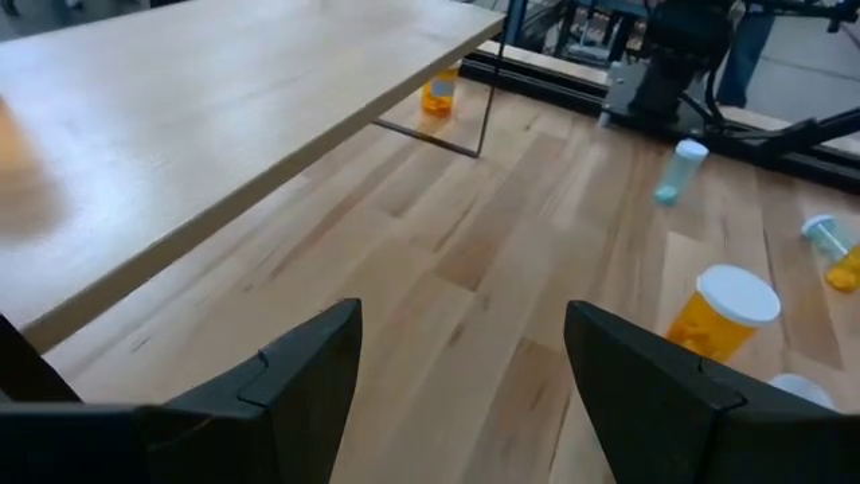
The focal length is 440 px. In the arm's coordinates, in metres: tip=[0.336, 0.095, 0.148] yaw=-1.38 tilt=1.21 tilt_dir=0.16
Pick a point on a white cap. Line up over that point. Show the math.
White cap: at (739, 295)
Going straight down, the gripper lands: below the image
Gap right in the image ~ 0.188 m
Gap up in the image ~ 0.112 m
Image right, in the arm's axes = (cos(yaw), sin(yaw)) = (cos(-1.38), sin(-1.38)) = (0.190, -0.982)
Image up, in the arm's axes = (-sin(yaw), cos(yaw)) = (0.982, 0.190)
Move = gap right * image right + gap up * image up = 0.188 * (0.190, -0.982) + 0.112 * (0.982, 0.190) = (0.146, -0.163) m
Target = tip + move = (0.336, 0.095) + (0.146, -0.163) = (0.482, -0.068) m
Length of the move = sqrt(0.146**2 + (-0.163)**2) = 0.219 m
Lined up already (within 0.02 m)? 0.219 >= 0.02, so no
